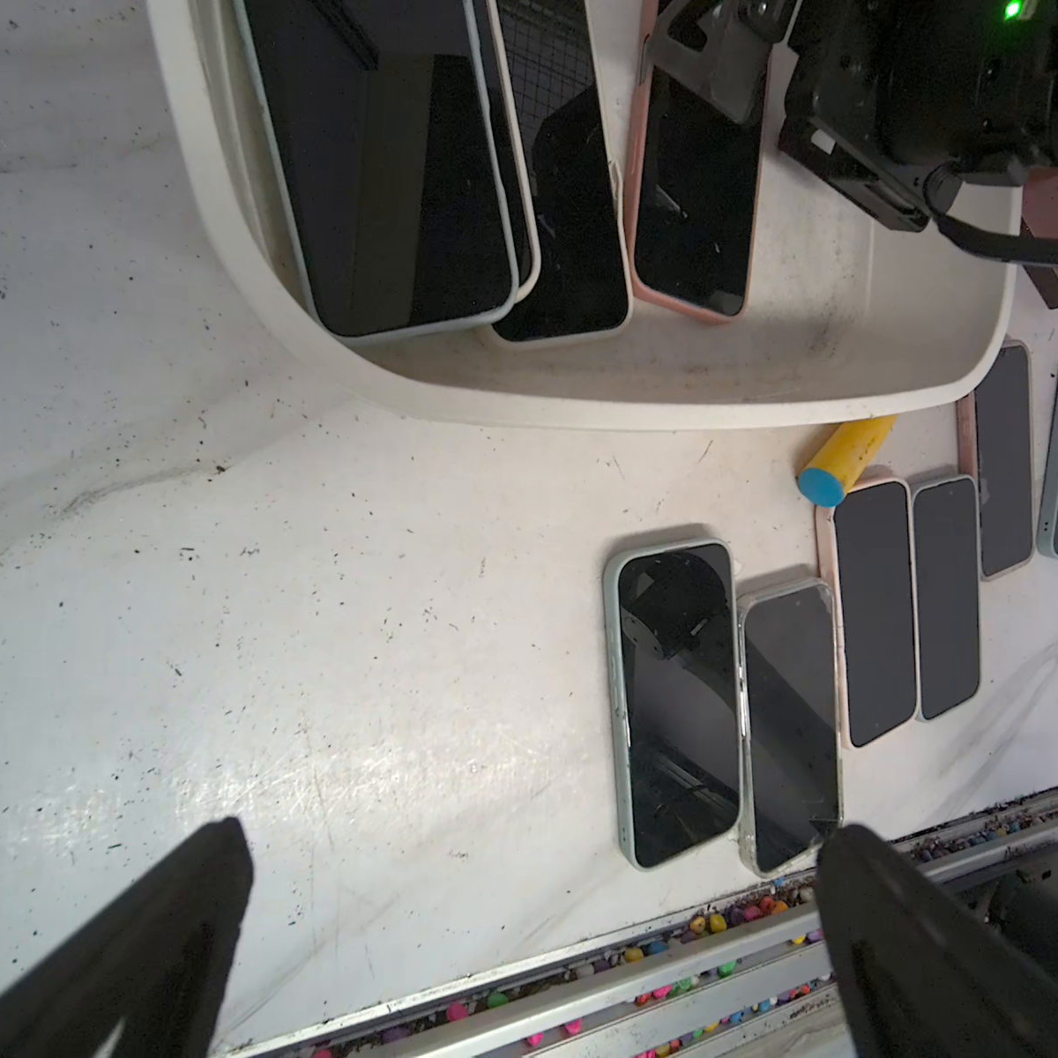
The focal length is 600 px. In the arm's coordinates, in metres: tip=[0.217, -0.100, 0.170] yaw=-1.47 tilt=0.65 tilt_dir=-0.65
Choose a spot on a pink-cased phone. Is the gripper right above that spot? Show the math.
Pink-cased phone: pixel (645, 292)
Where the gripper would land: (358, 654)
Error right in the image ≈ 0.127 m
Error up in the image ≈ 0.147 m
Image right, in the arm's axes = (cos(yaw), sin(yaw)) = (cos(-1.47), sin(-1.47)) = (0.101, -0.995)
Image up, in the arm's axes = (-sin(yaw), cos(yaw)) = (0.995, 0.101)
Move = error right * image right + error up * image up = 0.127 * (0.101, -0.995) + 0.147 * (0.995, 0.101) = (0.159, -0.112) m
Target = tip + move = (0.217, -0.100) + (0.159, -0.112) = (0.376, -0.212) m
Distance to move = sqrt(0.159^2 + (-0.112)^2) = 0.194 m
Lined up (within 0.02 m)? 0.194 >= 0.02, so no
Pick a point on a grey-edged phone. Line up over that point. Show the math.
Grey-edged phone: pixel (945, 504)
Where the gripper would land: (358, 654)
Error right in the image ≈ 0.379 m
Error up in the image ≈ 0.055 m
Image right, in the arm's axes = (cos(yaw), sin(yaw)) = (cos(-1.47), sin(-1.47)) = (0.101, -0.995)
Image up, in the arm's axes = (-sin(yaw), cos(yaw)) = (0.995, 0.101)
Move = error right * image right + error up * image up = 0.379 * (0.101, -0.995) + 0.055 * (0.995, 0.101) = (0.093, -0.372) m
Target = tip + move = (0.217, -0.100) + (0.093, -0.372) = (0.310, -0.472) m
Distance to move = sqrt(0.093^2 + (-0.372)^2) = 0.383 m
Lined up to begin with (within 0.02 m)? 0.383 >= 0.02, so no
